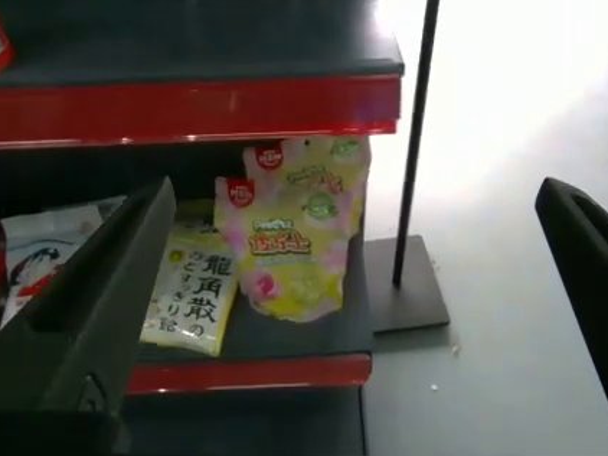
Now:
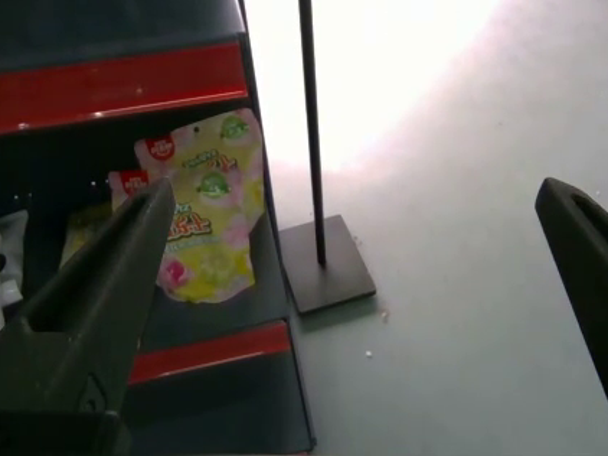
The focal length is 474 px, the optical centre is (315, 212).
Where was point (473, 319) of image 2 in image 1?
[553, 371]
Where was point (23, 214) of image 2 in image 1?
[120, 199]
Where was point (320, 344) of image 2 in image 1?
[386, 368]
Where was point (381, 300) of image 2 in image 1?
[453, 332]
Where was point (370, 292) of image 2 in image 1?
[444, 322]
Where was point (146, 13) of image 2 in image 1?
[296, 30]
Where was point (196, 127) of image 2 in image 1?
[307, 140]
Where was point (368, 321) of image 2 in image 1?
[438, 352]
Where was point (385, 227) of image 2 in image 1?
[466, 255]
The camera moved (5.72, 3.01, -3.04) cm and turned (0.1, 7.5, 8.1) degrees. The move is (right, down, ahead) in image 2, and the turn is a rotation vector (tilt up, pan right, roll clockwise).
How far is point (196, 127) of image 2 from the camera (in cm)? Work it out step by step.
Same point in image 1: (307, 140)
Lens distortion: small
Corrected for the turn = (307, 140) rotated by (-0.1, -7.5, -8.1) degrees = (234, 146)
Disparity in x = 234 - 196 = 38 px
Pixels from centre = 234 - 315 = -81 px
Depth = (focal length * move right - pixels from centre * move ahead) / disparity = (474 * 5.72 - (-81) * (-3.04)) / 38 = (2711.28 - 246.24) / 38 = 2465.04 / 38 = 64.9 cm
